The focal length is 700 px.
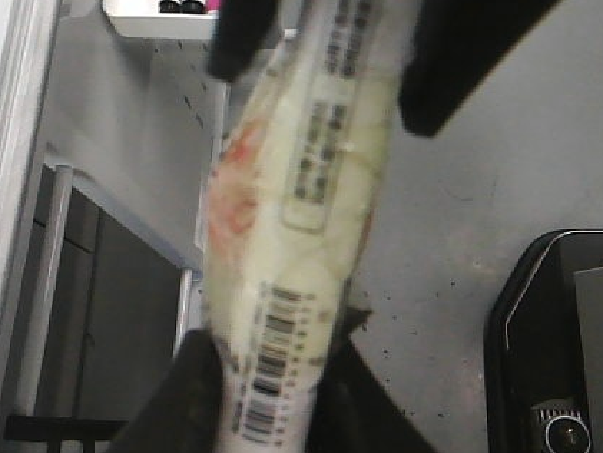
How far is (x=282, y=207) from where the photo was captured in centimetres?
9.1

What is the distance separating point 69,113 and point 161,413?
331 mm

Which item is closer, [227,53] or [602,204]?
[227,53]

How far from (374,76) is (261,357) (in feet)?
0.13

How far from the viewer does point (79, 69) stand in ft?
1.32

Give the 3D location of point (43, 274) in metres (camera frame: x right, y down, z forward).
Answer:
(-0.137, 0.025, 0.372)

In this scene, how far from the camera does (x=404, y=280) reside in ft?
3.58

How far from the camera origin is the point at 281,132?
0.292 ft

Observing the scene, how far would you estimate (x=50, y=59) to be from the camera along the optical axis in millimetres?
291

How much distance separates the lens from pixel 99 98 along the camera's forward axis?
0.43 metres

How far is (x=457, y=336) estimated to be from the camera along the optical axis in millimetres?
1053

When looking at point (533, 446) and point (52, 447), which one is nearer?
point (52, 447)

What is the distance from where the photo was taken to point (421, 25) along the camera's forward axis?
0.09 meters

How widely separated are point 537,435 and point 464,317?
244mm

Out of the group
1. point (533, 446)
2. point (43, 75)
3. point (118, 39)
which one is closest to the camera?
point (43, 75)

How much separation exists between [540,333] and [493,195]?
0.868 ft

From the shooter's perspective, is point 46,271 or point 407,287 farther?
point 407,287

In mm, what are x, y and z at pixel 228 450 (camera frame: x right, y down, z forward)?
(-10, 31, 101)

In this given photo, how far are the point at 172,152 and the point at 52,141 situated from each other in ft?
0.74

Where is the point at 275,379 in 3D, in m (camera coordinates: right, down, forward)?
(-0.004, 0.021, 0.098)

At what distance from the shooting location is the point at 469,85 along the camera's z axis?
0.297 ft

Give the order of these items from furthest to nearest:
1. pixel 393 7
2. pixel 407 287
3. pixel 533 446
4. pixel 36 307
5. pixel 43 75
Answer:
pixel 407 287
pixel 533 446
pixel 36 307
pixel 43 75
pixel 393 7

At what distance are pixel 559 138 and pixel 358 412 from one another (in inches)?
44.08
